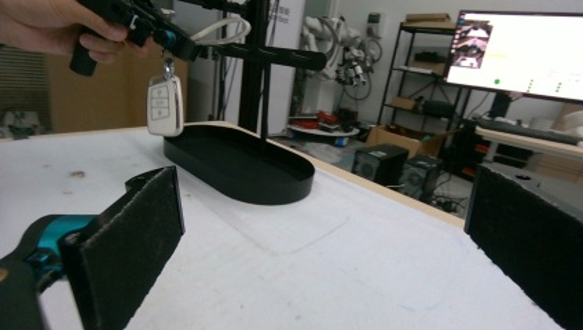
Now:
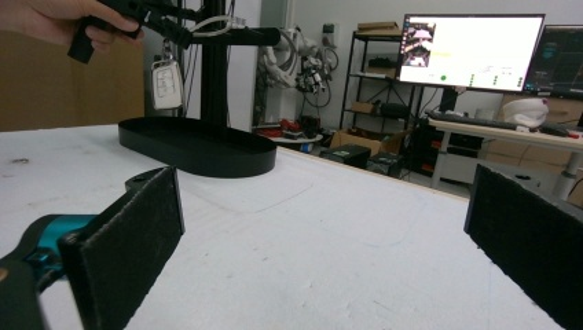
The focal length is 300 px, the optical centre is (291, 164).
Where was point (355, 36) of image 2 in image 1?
[402, 27]
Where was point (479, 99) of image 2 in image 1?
[536, 107]
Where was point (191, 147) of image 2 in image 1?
[230, 162]
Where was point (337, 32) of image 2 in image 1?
[383, 22]
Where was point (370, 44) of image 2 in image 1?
[418, 37]
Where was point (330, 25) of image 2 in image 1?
[376, 14]
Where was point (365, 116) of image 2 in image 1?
[405, 112]
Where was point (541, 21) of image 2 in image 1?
out of view
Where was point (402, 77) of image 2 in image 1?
[450, 78]
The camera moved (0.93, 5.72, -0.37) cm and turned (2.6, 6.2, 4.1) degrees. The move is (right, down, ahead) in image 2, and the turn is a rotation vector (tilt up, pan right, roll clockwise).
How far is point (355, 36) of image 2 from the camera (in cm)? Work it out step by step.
In image 1: (402, 27)
Lens distortion: small
Without the rotation = (402, 27) rotated by (-2.6, -6.2, -4.1) degrees = (356, 41)
Shift in y = 41 - 36 = 5 px, too small to triangulate
Estimated depth ≈ 312.7 cm
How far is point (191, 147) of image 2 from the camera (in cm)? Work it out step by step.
In image 1: (230, 162)
Lens distortion: small
Without the rotation = (230, 162) rotated by (-2.6, -6.2, -4.1) degrees = (196, 181)
Shift in y = 181 - 147 = 34 px
Pixels from centre = 181 - 164 = 17 px
Depth = (focal length · move down - pixels from centre · move ahead) / shift = (300 · 5.72 - 17 · (-0.37)) / 34 = (1716 - (-6.29)) / 34 = 1722.29 / 34 = 50.7 cm
